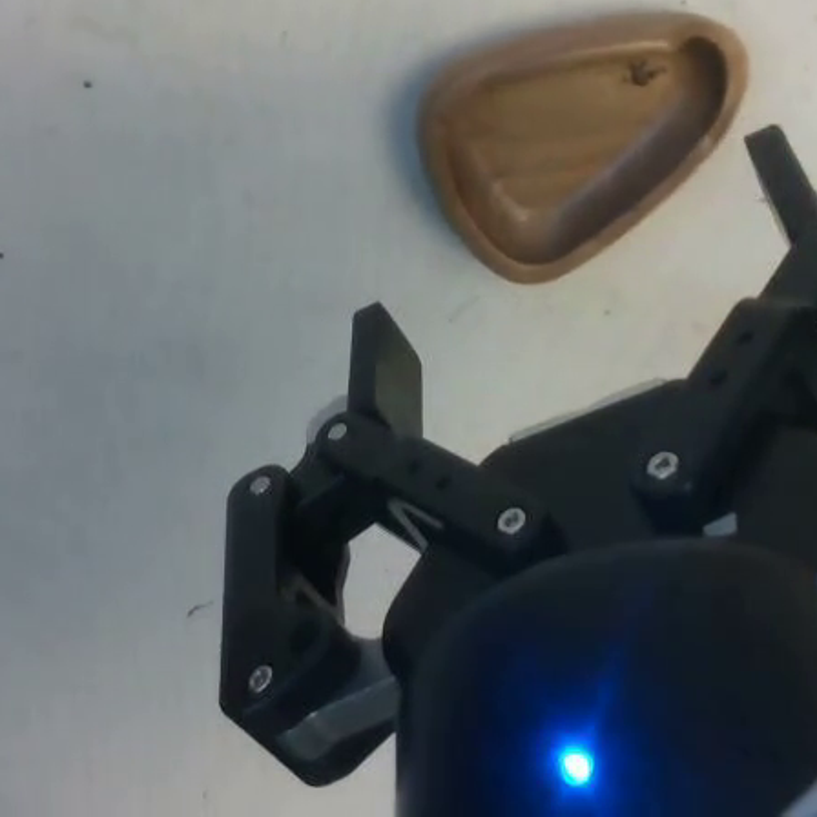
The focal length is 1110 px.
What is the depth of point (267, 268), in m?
0.366
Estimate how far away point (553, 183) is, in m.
0.347
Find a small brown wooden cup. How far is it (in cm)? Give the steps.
Location: (584, 134)
Opposite edges: (445, 214), (712, 20)
Apparent span = sqrt((712 - 445)^2 + (214 - 20)^2) = 330 px
Actual span: about 9.4 cm
Depth = focal length * actual span / apparent span = 1110 * 9.4 / 330 = 31.6 cm
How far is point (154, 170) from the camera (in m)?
0.344
